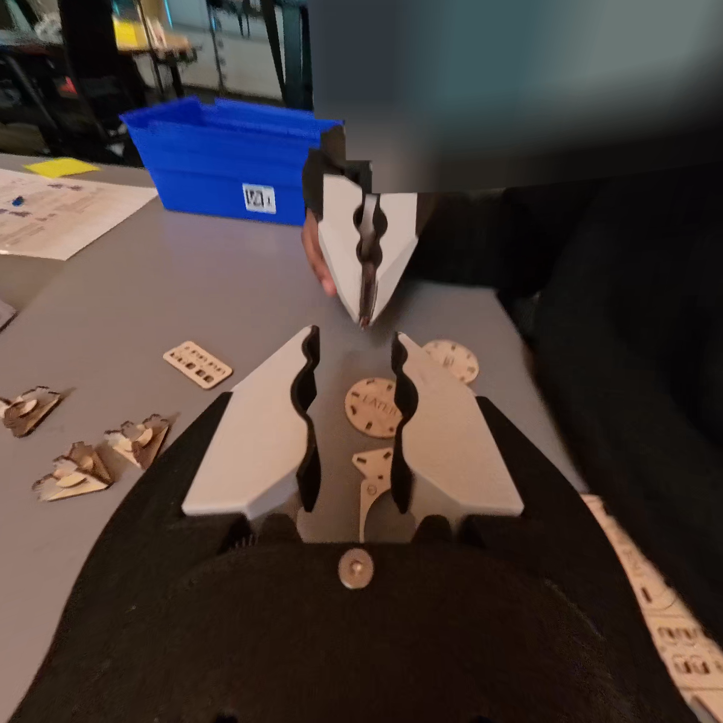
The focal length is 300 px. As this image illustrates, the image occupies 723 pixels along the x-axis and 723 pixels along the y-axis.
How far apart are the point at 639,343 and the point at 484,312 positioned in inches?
5.87

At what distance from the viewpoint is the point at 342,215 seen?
18.2cm

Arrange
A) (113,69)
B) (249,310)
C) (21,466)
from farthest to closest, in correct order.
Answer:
1. (113,69)
2. (249,310)
3. (21,466)

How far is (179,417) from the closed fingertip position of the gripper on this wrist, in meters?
0.143

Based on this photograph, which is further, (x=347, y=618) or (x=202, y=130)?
(x=202, y=130)

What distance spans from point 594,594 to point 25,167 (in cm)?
76.3

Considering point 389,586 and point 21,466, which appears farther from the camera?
point 21,466

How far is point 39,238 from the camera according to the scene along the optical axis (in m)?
0.332

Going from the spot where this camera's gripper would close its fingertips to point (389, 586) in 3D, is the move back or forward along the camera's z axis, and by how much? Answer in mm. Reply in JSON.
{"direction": "back", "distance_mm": 105}

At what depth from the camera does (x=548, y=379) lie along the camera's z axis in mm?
247

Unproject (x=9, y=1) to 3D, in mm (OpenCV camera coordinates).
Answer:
(-4789, -4896, 4124)

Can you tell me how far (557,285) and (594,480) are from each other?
0.510 ft

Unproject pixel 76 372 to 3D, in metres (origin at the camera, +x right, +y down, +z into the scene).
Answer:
(-0.206, 0.008, 0.219)

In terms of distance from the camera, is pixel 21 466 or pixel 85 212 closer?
pixel 21 466

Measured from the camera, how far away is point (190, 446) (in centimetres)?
7.6

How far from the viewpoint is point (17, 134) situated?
2.322 m

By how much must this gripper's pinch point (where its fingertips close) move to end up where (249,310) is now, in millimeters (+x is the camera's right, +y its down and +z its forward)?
(-107, -34, 137)

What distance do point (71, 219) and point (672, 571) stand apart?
623 mm

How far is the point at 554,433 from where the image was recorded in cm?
22.9

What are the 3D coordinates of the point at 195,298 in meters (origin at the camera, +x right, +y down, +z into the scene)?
(-0.160, -0.060, 0.292)

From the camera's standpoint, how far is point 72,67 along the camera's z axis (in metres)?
1.434

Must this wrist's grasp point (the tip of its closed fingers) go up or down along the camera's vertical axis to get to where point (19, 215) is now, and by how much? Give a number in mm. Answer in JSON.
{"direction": "up", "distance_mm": 160}

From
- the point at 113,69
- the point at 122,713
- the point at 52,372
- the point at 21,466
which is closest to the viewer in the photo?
the point at 122,713

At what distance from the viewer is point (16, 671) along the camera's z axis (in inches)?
4.73

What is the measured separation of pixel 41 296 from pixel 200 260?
137 mm

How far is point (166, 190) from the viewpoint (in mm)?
396

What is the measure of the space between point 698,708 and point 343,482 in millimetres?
185
